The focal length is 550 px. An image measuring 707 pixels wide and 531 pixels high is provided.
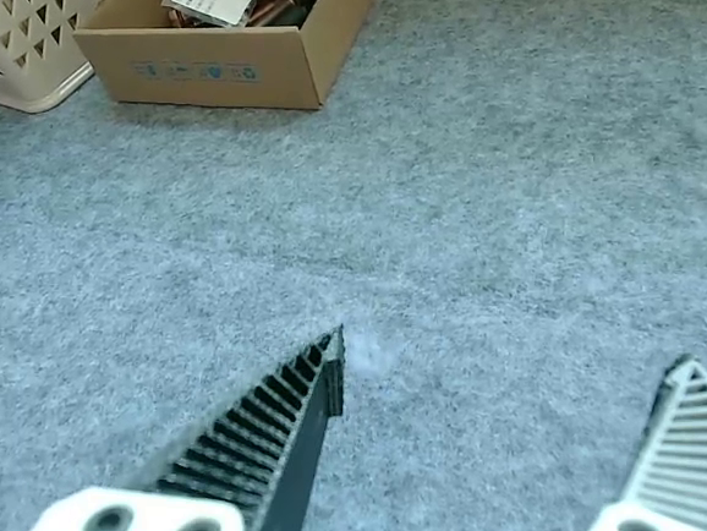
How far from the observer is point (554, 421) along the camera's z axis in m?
0.204

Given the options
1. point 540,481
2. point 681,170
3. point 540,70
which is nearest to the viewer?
point 540,481

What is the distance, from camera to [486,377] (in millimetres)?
222

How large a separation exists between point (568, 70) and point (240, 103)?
221mm

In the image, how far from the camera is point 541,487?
191 millimetres

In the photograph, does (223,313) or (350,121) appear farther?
(350,121)

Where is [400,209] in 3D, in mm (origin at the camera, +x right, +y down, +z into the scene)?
(25, -30, 297)

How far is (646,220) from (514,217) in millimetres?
58

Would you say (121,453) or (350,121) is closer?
(121,453)

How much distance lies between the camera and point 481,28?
1.299 ft

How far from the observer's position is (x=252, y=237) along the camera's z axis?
0.311 m

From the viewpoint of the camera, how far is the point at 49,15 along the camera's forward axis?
0.447m

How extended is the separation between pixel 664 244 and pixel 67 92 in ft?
1.538

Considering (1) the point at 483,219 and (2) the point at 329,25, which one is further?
(2) the point at 329,25

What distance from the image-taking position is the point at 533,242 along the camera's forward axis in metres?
0.260

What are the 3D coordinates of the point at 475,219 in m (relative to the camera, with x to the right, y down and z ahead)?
(0.062, -0.023, 0.278)

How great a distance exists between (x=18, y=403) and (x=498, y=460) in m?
0.230

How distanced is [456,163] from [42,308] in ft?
0.815

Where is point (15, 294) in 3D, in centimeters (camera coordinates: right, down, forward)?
(-19.9, 1.7, 33.2)

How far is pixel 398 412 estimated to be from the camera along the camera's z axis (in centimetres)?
22.1

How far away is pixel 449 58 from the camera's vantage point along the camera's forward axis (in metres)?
0.381

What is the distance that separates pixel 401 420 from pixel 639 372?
0.092 meters

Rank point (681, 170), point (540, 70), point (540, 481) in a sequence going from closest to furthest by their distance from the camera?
point (540, 481) < point (681, 170) < point (540, 70)
